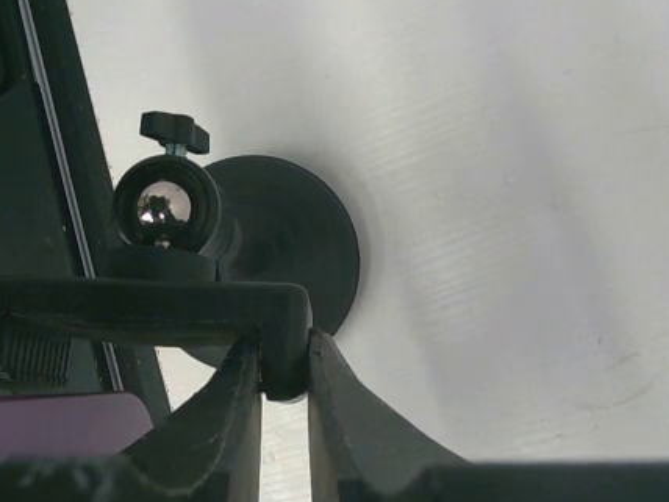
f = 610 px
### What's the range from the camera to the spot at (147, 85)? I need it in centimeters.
Roughly 36.1 cm from the viewpoint.

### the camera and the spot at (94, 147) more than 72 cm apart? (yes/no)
No.

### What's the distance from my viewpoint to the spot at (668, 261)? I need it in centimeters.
The camera is 29.0 cm from the spot at (668, 261).

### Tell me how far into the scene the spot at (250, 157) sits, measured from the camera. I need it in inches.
It's roughly 13.1 in from the lens.

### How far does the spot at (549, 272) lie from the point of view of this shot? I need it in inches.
11.8 in from the camera.

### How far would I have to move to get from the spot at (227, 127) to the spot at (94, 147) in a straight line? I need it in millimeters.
Estimated: 88 mm.

